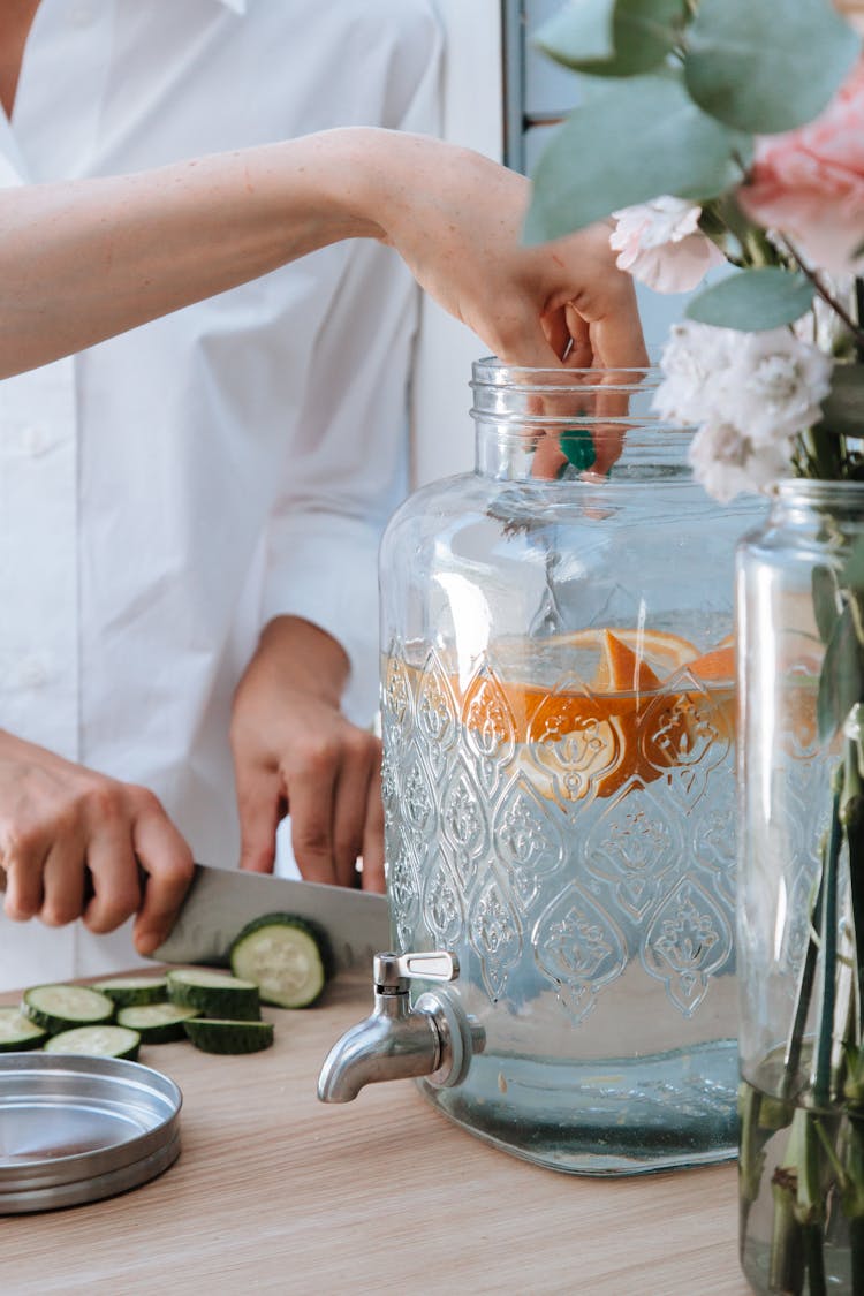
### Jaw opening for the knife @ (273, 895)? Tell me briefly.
Best guess: 4.6 centimeters.

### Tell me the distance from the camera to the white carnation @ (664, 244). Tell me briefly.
79.6 centimeters from the camera.

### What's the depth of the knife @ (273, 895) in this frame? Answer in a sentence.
I'd estimate 113.5 centimeters.

